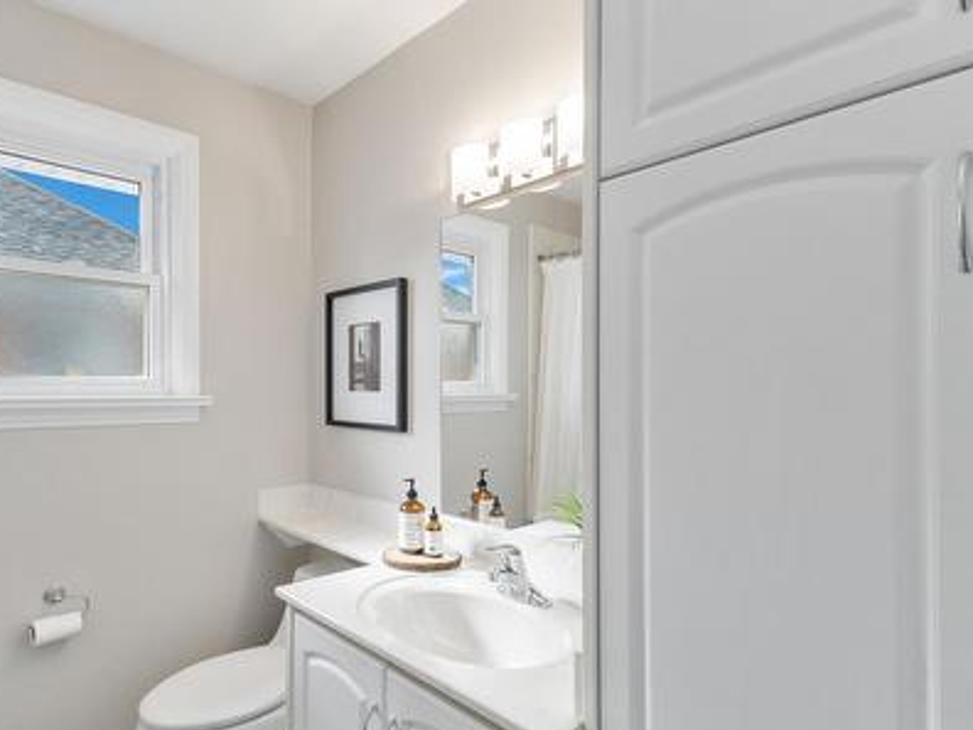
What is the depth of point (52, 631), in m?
1.811
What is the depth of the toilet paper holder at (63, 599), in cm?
186.7
